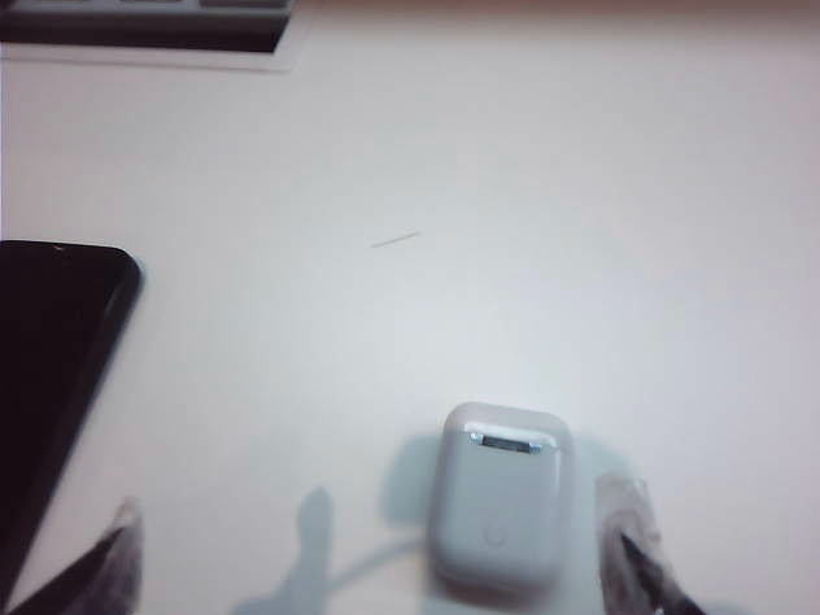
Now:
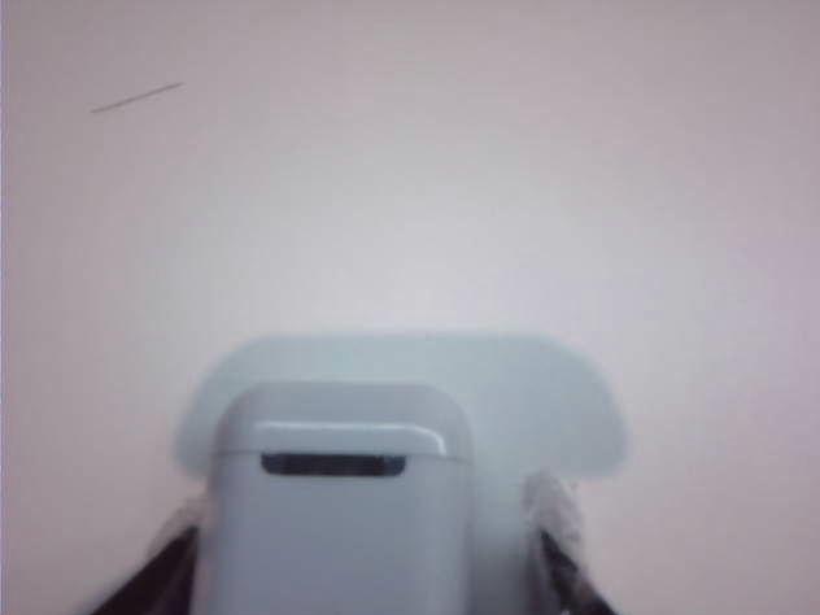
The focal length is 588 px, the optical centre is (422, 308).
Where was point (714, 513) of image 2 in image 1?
[716, 508]
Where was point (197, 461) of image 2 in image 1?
[426, 443]
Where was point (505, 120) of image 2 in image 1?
[608, 265]
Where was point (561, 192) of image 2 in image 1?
[640, 313]
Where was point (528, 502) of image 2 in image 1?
[607, 488]
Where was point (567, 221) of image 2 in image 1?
[643, 331]
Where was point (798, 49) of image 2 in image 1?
[809, 231]
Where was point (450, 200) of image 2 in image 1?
[572, 312]
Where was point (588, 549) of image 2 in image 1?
[639, 517]
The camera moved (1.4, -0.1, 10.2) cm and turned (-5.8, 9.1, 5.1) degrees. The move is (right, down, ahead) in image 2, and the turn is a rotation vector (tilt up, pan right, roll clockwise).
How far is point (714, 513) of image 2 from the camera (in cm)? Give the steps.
Same point in image 1: (716, 508)
Lens distortion: small
Without the rotation = (716, 508) rotated by (5.8, -9.1, -5.1) degrees = (614, 413)
Parallax in x = 614 - 714 = -100 px
Pixels from centre = 614 - 422 = 192 px
Depth = (focal length × move right - pixels from centre × move ahead) / parallax = (588 × 1.4 - 192 × 10.2) / (-100) = (823.2 - 1958.4) / (-100) = -1135.2 / (-100) = 11.4 cm
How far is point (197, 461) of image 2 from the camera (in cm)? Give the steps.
Same point in image 1: (426, 443)
Lens distortion: small
Without the rotation = (426, 443) rotated by (5.8, -9.1, -5.1) degrees = (342, 386)
Parallax in x = 342 - 197 = 145 px
Pixels from centre = 342 - 422 = -80 px
Depth = (focal length × move right - pixels from centre × move ahead) / parallax = (588 × 1.4 - (-80) × 10.2) / 145 = (823.2 - (-816)) / 145 = 1639.2 / 145 = 11.3 cm
